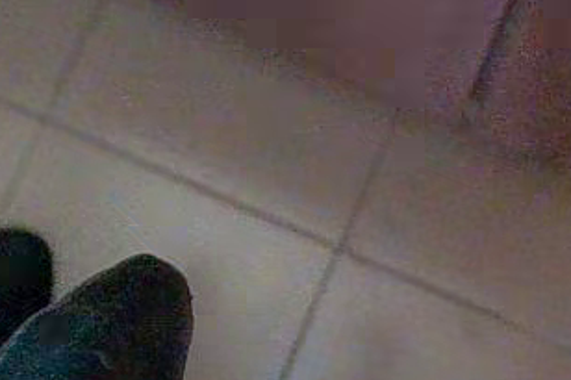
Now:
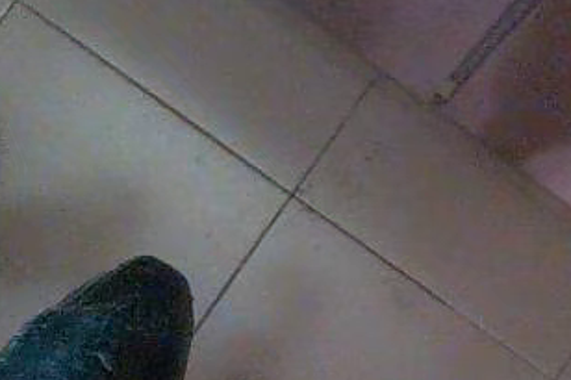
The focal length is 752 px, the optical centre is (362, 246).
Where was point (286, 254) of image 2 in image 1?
[346, 308]
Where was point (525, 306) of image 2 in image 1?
out of view
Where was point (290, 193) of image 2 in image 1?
[337, 248]
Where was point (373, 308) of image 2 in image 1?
[445, 345]
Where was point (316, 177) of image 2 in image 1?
[359, 226]
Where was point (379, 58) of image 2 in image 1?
[395, 95]
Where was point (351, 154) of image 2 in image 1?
[390, 196]
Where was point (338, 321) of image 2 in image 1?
[412, 365]
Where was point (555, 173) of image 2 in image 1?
out of view
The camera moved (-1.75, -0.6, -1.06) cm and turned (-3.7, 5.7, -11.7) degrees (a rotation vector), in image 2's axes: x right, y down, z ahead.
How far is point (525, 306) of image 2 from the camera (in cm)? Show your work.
Match in image 1: out of view, so can't triangulate
Depth by eye ≈ 68.1 cm
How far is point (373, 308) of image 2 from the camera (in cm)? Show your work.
Match in image 1: (445, 345)
Lens distortion: small
Corrected for the turn = (445, 345) rotated by (3.7, -5.7, 11.7) degrees = (353, 303)
Shift in x = 353 - 373 = -20 px
Pixels from centre = 353 - 362 = -9 px
Depth = (focal length * move right - pixels from centre * move ahead) / shift = (752 * (-1.75) - (-9) * (-1.06)) / (-20) = (-1316 - 9.54) / (-20) = -1325.54 / (-20) = 66.3 cm
